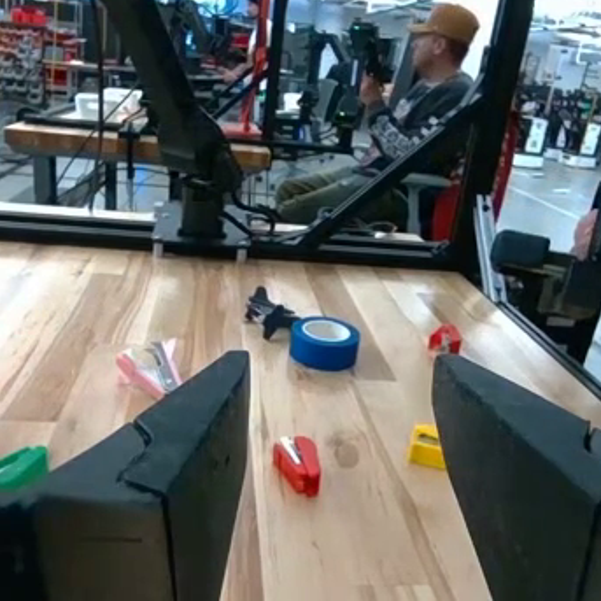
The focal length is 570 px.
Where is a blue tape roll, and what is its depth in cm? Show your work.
Pixel: (323, 337)
Endpoints: (291, 344), (358, 344)
Size in the image = 358 - 291 = 67 px
Real size ≈ 5.9 cm
Distance = focal length · real size / size in the image = 570 · 5.9 / 67 = 50.2 cm
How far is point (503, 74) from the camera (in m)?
0.715
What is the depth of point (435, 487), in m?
0.373
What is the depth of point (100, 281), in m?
0.631
